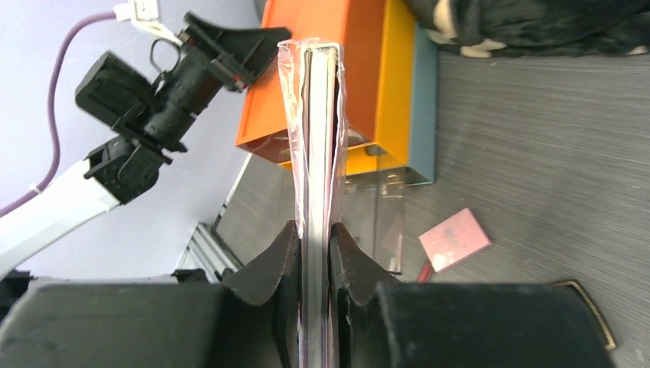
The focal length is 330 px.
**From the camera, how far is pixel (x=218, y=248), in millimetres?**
Roughly 784 millimetres.

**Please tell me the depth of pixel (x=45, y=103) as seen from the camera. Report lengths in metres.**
Its depth is about 0.601 metres.

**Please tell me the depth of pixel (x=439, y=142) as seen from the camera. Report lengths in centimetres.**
Its depth is about 46.9 centimetres.

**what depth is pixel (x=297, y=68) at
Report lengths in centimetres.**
I'd estimate 11.2 centimetres.

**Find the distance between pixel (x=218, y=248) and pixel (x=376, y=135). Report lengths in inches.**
About 22.0 inches.

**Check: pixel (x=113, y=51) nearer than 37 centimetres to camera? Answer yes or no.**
No.

